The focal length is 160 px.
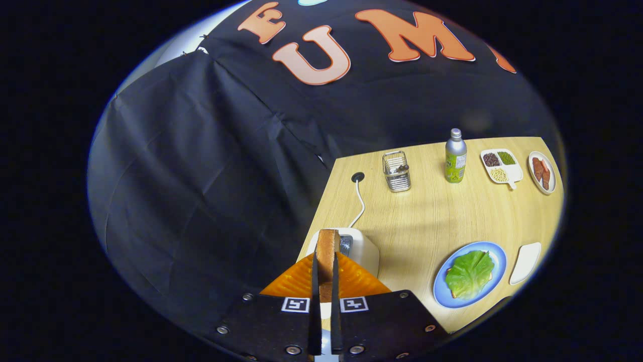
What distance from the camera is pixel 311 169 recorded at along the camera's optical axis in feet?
3.283

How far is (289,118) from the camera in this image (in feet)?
2.723

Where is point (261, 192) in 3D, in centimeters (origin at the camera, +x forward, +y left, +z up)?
(79.5, 33.1, -2.9)

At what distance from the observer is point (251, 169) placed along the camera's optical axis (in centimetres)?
75.6

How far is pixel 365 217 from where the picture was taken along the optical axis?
19.96 inches

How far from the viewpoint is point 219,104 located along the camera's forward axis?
59.2cm

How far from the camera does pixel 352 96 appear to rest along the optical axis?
0.600 metres

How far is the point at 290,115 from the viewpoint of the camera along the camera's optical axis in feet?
2.685

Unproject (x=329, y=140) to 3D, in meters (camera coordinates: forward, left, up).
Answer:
(0.952, -0.017, 0.325)

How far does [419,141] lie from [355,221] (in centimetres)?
53.8

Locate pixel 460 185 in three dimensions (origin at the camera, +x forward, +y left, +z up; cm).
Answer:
(38.4, -41.5, 0.7)

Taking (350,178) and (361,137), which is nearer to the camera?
(350,178)

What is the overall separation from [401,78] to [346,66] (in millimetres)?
214

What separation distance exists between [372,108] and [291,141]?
0.491 meters

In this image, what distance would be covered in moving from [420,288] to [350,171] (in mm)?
570

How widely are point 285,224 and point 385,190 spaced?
23.72 inches

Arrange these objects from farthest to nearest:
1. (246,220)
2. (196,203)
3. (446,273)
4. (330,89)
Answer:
(246,220)
(330,89)
(196,203)
(446,273)

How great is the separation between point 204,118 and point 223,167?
0.984ft

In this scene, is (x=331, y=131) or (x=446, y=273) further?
(x=331, y=131)

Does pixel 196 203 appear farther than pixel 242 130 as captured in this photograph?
No

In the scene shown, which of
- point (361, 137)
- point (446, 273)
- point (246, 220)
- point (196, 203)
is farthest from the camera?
point (361, 137)

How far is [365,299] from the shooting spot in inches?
2.53

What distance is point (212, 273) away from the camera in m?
0.502
